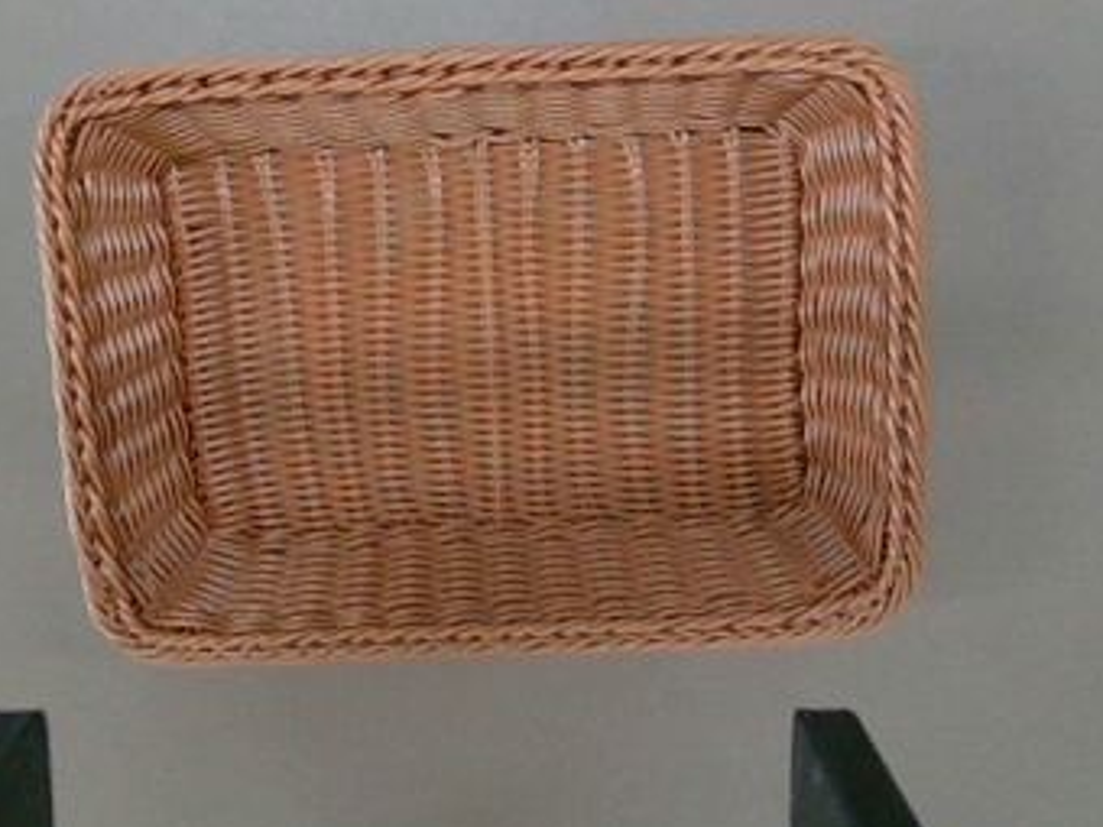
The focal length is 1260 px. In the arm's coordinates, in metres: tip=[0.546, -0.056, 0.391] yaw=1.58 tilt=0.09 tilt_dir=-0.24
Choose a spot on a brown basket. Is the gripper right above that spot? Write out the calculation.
Brown basket: pixel (462, 348)
Going straight down, the gripper lands at: (498, 255)
Gap right in the picture ≈ -0.016 m
Gap up in the picture ≈ -0.041 m
Picture right, in the arm's axes = (cos(yaw), sin(yaw)) = (cos(1.58), sin(1.58)) = (-0.009, 1.000)
Picture up, in the arm's axes = (-sin(yaw), cos(yaw)) = (-1.000, -0.009)
Move = gap right × picture right + gap up × picture up = -0.016 × (-0.009, 1.000) + (-0.041) × (-1.000, -0.009) = (0.041, -0.016) m
Goal = tip + move = (0.546, -0.056) + (0.041, -0.016) = (0.587, -0.072) m
Distance to move = √(0.041² + (-0.016)²) = 0.044 m
Lined up (within 0.02 m)? 0.044 ≥ 0.02, so no
